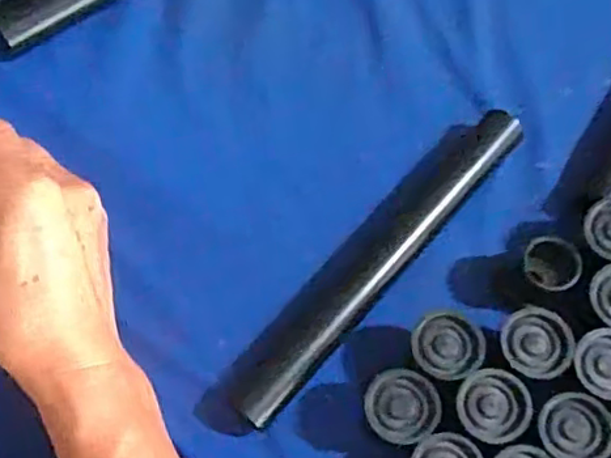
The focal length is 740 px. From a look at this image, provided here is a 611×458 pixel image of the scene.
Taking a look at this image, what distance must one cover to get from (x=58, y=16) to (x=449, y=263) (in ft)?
0.874

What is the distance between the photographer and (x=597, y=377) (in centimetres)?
35.7

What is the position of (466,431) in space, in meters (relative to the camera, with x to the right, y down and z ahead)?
(0.076, 0.096, 0.343)

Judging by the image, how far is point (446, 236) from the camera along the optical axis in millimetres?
426

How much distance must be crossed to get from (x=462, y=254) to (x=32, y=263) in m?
0.232

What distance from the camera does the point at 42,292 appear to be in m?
0.311

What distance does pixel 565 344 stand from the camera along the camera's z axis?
1.190ft

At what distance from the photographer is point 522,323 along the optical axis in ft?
1.207

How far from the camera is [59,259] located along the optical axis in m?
0.314

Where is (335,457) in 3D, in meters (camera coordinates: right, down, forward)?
(0.015, 0.116, 0.362)

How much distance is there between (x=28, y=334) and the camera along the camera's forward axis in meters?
0.309

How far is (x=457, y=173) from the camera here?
1.344 feet

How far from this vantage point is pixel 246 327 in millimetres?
388

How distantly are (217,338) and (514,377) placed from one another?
15.2 cm

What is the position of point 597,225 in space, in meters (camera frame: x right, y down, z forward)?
(0.150, 0.000, 0.390)
